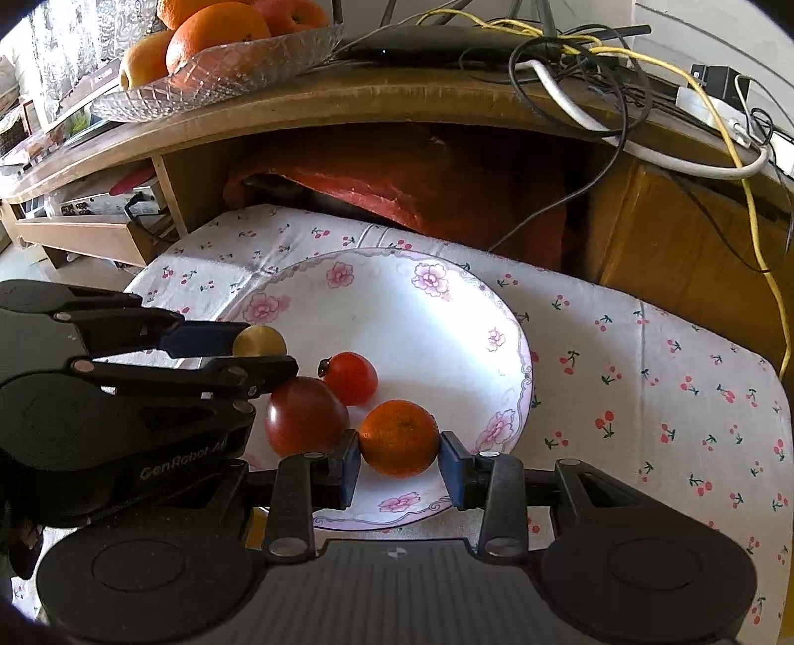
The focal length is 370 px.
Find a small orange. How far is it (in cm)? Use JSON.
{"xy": [400, 430], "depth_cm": 13.8}
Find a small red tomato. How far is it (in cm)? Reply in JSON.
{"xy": [350, 377], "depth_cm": 18.9}
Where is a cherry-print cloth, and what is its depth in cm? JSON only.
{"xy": [645, 372], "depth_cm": 20.5}
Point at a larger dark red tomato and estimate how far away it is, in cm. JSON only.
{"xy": [305, 417], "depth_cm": 15.2}
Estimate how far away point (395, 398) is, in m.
0.207
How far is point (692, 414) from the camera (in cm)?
18.2
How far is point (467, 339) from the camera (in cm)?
22.2
